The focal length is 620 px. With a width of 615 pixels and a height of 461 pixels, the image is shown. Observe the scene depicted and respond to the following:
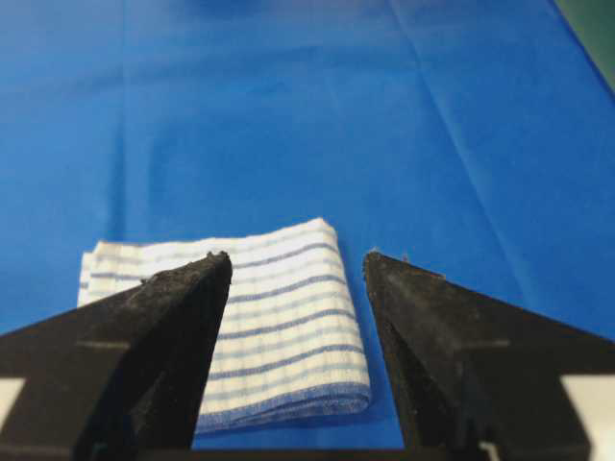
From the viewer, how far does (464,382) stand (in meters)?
0.088

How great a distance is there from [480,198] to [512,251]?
53 millimetres

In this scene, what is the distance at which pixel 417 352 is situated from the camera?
11.4cm

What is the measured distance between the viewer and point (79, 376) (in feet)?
0.265

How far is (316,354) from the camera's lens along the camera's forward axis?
0.374 metres

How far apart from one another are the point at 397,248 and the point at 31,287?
9.94 inches

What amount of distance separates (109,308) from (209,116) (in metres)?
0.447

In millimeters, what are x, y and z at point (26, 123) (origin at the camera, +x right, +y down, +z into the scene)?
(-235, -99, 529)

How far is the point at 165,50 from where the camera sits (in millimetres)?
598

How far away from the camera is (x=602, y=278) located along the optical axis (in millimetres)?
427

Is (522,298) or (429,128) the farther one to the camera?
(429,128)

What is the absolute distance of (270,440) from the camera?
357 mm

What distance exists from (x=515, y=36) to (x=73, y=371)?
2.043ft

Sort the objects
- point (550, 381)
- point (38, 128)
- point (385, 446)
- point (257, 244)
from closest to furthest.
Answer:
point (550, 381), point (385, 446), point (257, 244), point (38, 128)

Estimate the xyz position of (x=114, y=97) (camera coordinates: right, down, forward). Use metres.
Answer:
(-0.167, -0.126, 0.553)

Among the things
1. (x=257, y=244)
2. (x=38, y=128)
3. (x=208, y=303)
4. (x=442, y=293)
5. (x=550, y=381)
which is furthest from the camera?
(x=38, y=128)

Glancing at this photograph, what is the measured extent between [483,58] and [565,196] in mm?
183

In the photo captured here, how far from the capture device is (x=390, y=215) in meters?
0.463

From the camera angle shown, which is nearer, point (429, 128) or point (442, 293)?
point (442, 293)

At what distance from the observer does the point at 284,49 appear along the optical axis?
0.600 m

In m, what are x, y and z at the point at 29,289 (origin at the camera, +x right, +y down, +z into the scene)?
(-0.185, 0.034, 0.420)

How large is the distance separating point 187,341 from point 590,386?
0.078 metres

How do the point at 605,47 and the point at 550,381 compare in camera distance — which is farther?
the point at 605,47
